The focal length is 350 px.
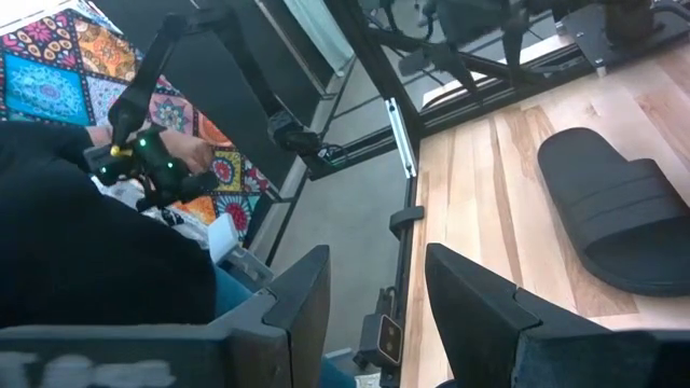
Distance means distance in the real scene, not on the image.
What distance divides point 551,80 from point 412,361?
0.493 meters

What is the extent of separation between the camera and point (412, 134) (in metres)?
0.684

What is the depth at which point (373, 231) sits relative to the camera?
198.4 cm

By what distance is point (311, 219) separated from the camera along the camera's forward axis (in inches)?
95.99

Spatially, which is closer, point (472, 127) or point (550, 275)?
point (550, 275)

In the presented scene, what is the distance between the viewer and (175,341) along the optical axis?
0.036m

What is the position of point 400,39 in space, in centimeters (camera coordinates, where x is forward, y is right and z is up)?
(58.3, 9.1, 26.3)

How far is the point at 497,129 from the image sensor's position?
1.929 ft

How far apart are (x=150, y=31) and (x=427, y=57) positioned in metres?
2.466

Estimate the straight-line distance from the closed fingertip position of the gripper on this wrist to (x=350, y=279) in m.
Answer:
1.754

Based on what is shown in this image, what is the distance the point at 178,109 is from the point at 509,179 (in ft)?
7.533

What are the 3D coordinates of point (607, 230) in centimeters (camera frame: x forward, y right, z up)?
(32.4, 24.4, -3.1)

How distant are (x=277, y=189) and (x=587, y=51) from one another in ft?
8.270

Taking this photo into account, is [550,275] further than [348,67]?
No

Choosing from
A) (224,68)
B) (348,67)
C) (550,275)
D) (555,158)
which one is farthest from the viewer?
(348,67)

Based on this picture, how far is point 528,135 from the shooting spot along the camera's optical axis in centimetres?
53.6

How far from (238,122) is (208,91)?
309 millimetres

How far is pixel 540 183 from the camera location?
46.2 cm

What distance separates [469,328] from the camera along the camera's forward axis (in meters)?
0.077

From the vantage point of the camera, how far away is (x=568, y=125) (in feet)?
1.650

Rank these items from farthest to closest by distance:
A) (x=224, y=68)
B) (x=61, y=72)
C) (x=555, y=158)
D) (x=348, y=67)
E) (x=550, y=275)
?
(x=348, y=67)
(x=224, y=68)
(x=61, y=72)
(x=555, y=158)
(x=550, y=275)

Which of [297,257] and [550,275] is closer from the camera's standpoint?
[550,275]

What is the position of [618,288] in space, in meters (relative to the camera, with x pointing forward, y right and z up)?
(0.326, 0.256, -0.086)

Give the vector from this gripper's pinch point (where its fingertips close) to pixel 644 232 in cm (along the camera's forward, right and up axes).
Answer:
(19.9, 25.4, -1.3)

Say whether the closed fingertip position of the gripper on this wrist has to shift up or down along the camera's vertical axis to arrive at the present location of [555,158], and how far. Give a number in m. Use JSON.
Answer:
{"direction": "up", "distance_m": 0.065}

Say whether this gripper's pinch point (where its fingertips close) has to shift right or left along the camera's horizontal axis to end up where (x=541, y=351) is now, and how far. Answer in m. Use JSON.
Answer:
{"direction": "right", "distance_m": 0.020}

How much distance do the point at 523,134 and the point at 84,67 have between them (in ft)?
7.164
